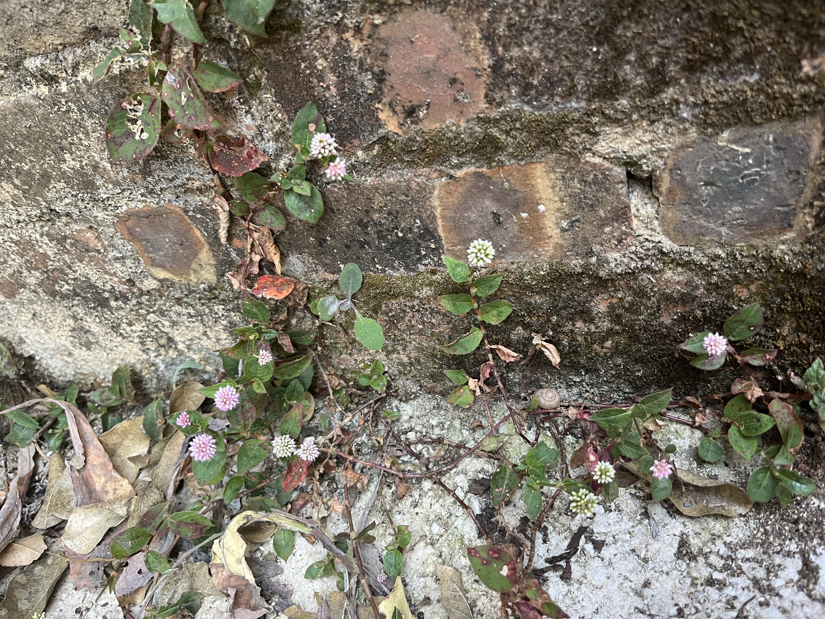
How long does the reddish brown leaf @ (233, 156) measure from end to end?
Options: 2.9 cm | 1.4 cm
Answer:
2.9 cm
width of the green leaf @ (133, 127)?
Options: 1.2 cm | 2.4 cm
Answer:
2.4 cm
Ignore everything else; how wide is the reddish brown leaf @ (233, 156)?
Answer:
1.6 cm.
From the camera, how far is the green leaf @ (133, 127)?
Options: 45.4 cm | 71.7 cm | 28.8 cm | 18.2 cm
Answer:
28.8 cm
